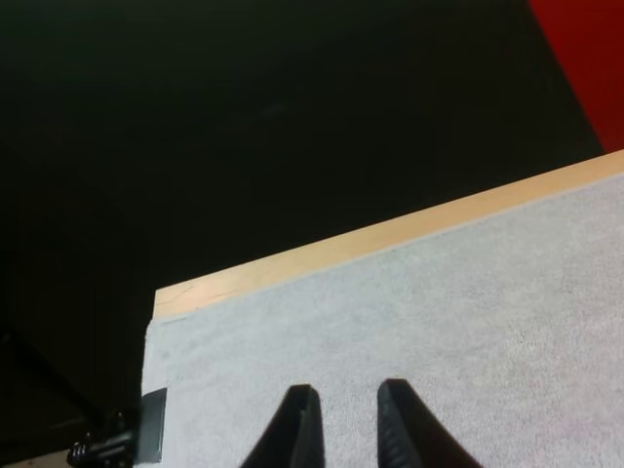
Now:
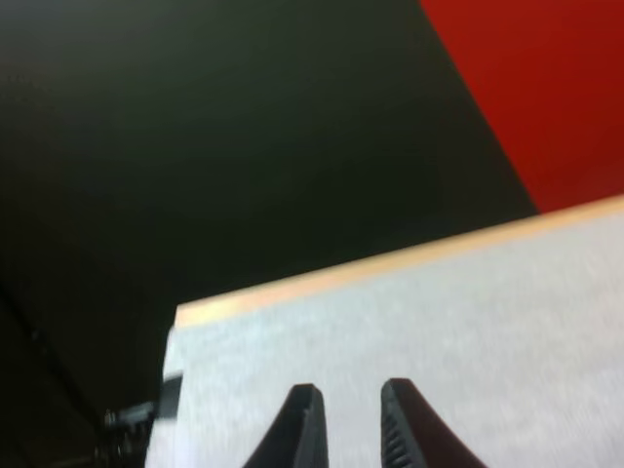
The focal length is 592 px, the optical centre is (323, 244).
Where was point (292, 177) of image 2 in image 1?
[287, 105]
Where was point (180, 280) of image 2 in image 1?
[165, 232]
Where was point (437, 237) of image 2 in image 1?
[465, 164]
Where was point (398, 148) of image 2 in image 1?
[417, 59]
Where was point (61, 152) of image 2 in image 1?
out of view
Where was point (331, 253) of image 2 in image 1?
[339, 191]
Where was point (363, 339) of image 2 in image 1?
[394, 339]
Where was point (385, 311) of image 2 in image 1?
[420, 297]
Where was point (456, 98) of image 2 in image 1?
out of view
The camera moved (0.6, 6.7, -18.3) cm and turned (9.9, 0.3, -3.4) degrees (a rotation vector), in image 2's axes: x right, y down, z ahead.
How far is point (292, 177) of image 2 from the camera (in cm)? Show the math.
In image 1: (287, 105)
Lens distortion: small
Corrected for the turn = (287, 105) rotated by (-9.9, -0.3, 3.4) degrees = (290, 208)
Disparity in y = 208 - 177 = 31 px
Pixels from centre = 208 - 244 = -36 px
Depth = (focal length · move down - pixels from centre · move ahead) / disparity = (592 · 6.7 - (-36) · (-18.3)) / 31 = (3966.4 - 658.8) / 31 = 3307.6 / 31 = 106.7 cm
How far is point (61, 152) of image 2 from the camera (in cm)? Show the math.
In image 1: out of view, so can't triangulate
Depth ≈ 102.4 cm
